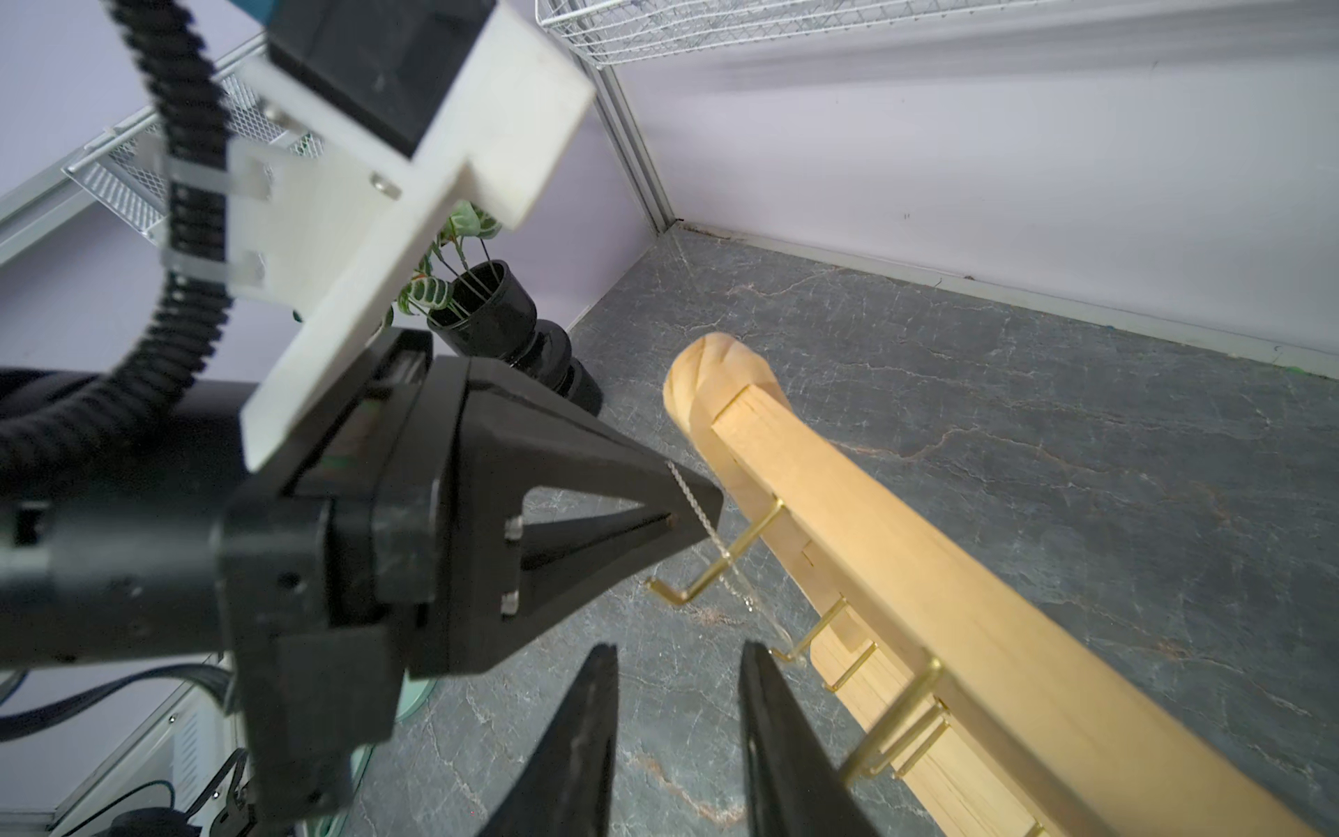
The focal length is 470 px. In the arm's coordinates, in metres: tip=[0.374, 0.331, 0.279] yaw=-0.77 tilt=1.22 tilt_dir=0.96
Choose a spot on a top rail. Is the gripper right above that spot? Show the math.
Top rail: at (905, 564)
Where the gripper would land: (845, 792)
Gap right in the picture ≈ 0.048 m
Gap up in the picture ≈ 0.018 m
Picture right, in the arm's axes = (cos(yaw), sin(yaw)) = (cos(-0.77), sin(-0.77)) = (0.718, -0.696)
Picture up, in the arm's axes = (-sin(yaw), cos(yaw)) = (0.696, 0.718)
Move = gap right × picture right + gap up × picture up = 0.048 × (0.718, -0.696) + 0.018 × (0.696, 0.718) = (0.047, -0.020) m
New position = tip + move = (0.374, 0.331) + (0.047, -0.020) = (0.421, 0.311) m
Distance to move = √(0.047² + (-0.020)²) = 0.051 m
Lined up (within 0.02 m)? 0.051 ≥ 0.02, so no
